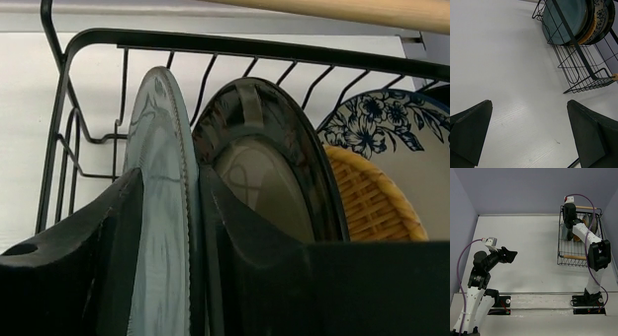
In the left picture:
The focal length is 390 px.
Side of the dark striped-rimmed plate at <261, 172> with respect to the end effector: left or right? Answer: right
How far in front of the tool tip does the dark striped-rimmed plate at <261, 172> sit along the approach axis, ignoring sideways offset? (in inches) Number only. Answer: 1.7
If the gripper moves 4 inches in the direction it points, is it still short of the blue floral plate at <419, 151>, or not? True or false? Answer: false
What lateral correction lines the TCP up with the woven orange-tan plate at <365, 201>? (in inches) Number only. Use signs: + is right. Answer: 4.8
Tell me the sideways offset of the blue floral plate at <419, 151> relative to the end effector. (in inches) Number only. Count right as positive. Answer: 6.0
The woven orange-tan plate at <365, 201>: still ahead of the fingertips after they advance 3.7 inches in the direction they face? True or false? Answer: false
